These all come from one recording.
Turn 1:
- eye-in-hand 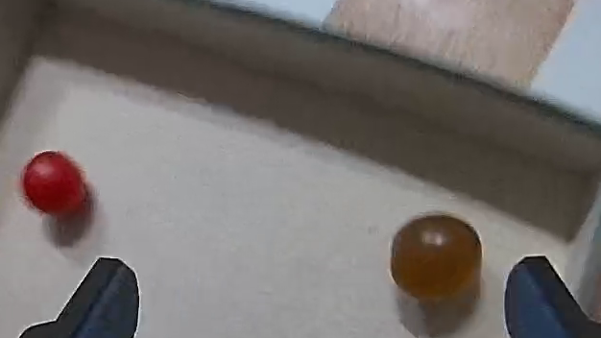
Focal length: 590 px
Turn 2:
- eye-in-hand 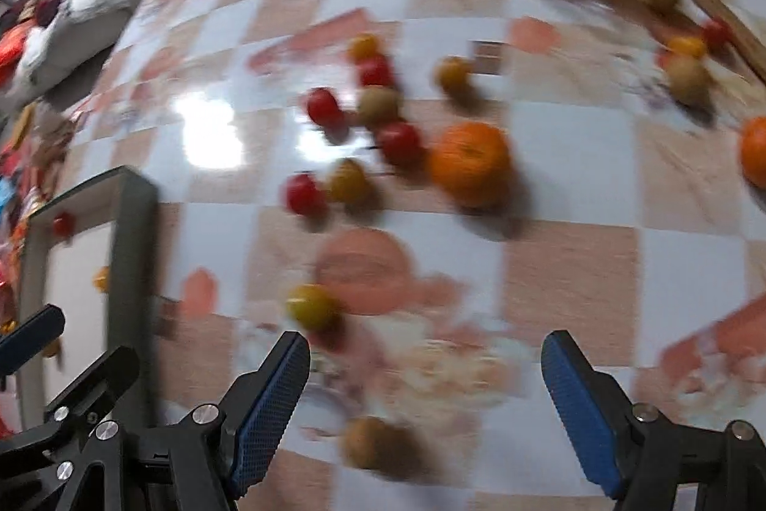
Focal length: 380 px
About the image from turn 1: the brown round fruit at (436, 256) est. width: 2.3 cm.
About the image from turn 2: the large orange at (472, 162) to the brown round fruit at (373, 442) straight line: 12.0 cm.
